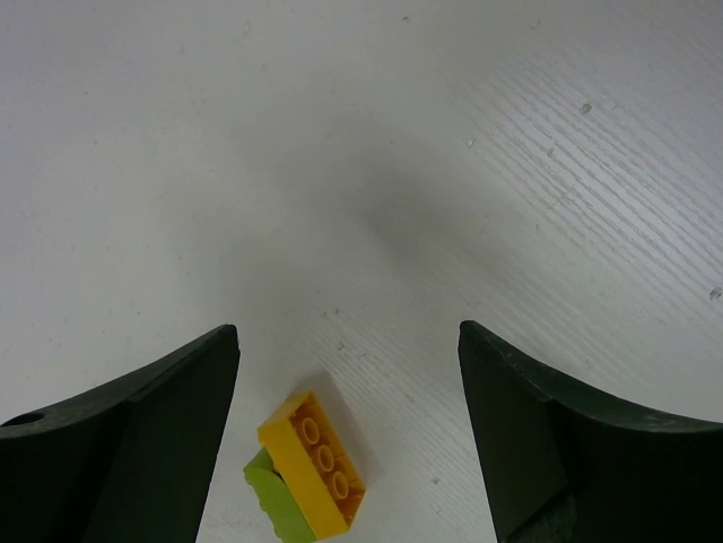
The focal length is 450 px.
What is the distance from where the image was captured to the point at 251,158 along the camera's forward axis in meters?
0.223

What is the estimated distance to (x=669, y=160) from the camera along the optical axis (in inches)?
6.91

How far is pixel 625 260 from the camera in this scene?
187 mm

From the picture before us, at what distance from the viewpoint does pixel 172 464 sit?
3.85 inches

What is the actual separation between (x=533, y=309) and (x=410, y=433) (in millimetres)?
89

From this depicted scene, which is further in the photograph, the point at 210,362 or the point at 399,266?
the point at 399,266

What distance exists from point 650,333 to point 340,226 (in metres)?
0.145

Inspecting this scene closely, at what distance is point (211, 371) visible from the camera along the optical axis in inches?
4.82

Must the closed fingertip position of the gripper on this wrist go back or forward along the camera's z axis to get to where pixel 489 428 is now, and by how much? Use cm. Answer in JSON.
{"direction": "back", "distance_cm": 3.5}

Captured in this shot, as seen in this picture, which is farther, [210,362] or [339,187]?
[339,187]

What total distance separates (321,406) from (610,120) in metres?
0.191

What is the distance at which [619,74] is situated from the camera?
0.175 meters

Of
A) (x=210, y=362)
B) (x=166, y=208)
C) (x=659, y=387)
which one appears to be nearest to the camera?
(x=210, y=362)

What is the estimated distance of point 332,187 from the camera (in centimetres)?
21.5

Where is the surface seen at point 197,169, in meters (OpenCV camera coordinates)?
(-0.087, -0.055, 0.233)

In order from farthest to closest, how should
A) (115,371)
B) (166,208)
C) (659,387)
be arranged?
(115,371), (166,208), (659,387)

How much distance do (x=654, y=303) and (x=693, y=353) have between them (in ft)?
0.087

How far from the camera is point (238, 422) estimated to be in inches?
10.08

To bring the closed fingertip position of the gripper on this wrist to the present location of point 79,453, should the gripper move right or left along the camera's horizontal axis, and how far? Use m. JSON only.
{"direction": "left", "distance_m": 0.038}

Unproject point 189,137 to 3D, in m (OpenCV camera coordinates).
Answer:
(-0.091, -0.071, 0.230)

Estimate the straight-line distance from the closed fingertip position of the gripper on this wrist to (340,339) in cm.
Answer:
8.1

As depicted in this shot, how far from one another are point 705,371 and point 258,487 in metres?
0.211

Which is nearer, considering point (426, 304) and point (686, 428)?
point (686, 428)

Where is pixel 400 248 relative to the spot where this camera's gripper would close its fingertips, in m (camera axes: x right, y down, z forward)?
(0.023, -0.032, 0.063)

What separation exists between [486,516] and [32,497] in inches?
8.62

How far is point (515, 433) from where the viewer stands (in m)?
0.095

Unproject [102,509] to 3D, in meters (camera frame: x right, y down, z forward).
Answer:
(-0.043, 0.038, 0.072)
